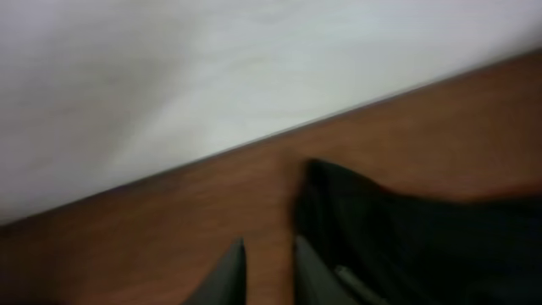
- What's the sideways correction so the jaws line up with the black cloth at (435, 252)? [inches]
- Probably 4.4 inches to the right.
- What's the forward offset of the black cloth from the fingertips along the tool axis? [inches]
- It's 2.6 inches.
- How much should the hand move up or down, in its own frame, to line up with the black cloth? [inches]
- Estimate: 2.8 inches down.
